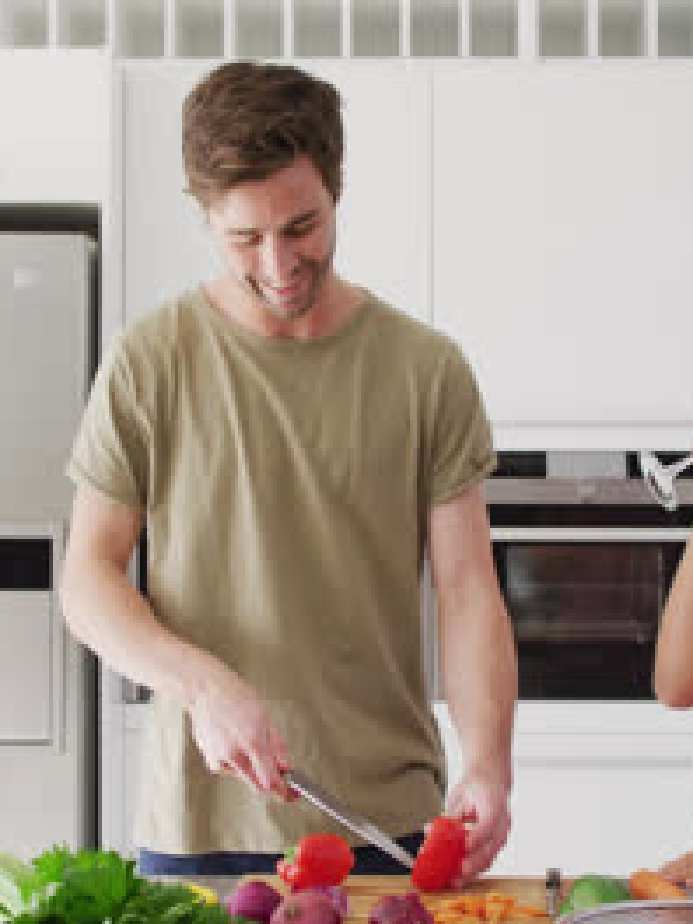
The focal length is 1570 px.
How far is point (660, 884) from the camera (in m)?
1.364
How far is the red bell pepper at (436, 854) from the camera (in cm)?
148.3
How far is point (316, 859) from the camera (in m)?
1.402
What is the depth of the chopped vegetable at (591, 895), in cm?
130.3
